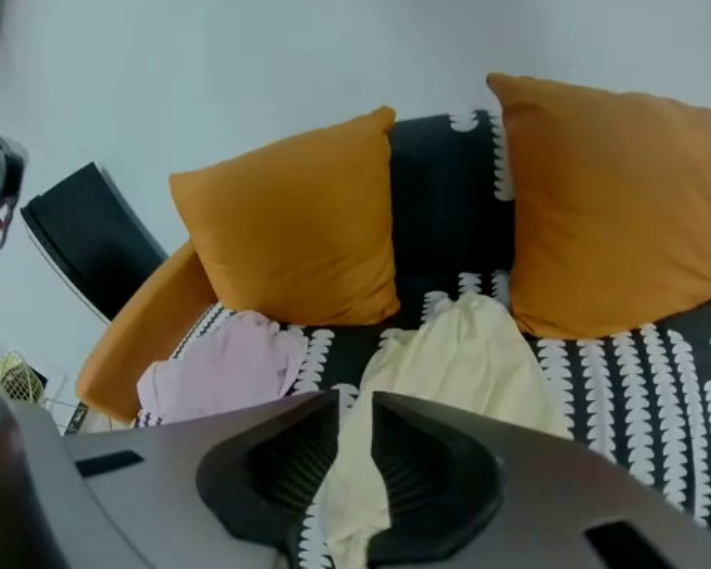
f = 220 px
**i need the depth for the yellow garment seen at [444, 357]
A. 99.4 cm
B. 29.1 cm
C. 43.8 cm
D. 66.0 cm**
B.

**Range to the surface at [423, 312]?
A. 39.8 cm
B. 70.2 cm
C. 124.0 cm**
A.

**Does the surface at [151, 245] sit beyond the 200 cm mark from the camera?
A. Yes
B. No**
B.

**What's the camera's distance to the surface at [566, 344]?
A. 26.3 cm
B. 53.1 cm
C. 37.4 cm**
A.

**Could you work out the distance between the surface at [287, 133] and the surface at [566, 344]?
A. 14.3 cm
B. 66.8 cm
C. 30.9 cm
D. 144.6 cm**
B.

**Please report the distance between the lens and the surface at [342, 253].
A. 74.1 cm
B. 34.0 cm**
B.

